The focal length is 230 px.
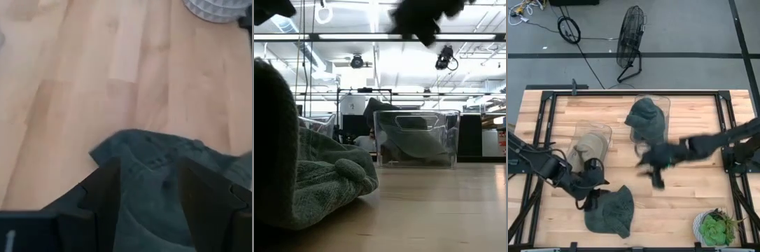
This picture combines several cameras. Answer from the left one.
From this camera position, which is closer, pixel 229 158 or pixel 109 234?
pixel 109 234

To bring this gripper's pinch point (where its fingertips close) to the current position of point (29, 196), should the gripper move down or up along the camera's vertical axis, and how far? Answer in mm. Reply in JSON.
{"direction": "down", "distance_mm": 61}

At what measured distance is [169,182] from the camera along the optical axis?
9.52 inches

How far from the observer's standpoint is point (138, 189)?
230 millimetres

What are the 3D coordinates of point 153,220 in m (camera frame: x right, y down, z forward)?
(0.027, 0.093, 0.223)

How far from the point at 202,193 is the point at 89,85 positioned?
0.921ft

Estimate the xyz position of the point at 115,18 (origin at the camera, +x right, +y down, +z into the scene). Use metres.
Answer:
(-0.019, -0.187, 0.396)

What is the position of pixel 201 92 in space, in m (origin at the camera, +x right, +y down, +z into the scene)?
(0.118, -0.052, 0.353)

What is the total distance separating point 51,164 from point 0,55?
0.185 meters

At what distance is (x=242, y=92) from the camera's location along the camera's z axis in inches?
14.30

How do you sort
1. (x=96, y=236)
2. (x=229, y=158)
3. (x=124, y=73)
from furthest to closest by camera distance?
(x=124, y=73)
(x=229, y=158)
(x=96, y=236)

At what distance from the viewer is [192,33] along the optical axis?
15.92 inches

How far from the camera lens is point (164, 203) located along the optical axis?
229mm

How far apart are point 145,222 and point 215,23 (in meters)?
0.383

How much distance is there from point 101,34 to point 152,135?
20.0 cm

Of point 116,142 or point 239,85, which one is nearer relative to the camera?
point 116,142

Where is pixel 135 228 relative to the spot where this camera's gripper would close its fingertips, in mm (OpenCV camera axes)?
(-2, 81, 112)

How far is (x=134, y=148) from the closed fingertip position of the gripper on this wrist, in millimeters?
150

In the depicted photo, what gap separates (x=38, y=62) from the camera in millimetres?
338

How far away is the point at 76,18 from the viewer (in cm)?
38.4

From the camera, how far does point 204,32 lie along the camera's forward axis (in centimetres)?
40.9

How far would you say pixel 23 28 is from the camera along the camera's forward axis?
0.361 meters

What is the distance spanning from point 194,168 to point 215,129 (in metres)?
0.261

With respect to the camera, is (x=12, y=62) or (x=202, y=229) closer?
(x=202, y=229)

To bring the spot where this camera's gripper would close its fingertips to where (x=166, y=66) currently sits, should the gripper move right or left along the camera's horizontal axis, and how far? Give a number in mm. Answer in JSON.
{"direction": "right", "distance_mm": 53}

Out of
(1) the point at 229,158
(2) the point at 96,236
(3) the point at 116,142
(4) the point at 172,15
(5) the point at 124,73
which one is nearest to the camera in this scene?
(2) the point at 96,236
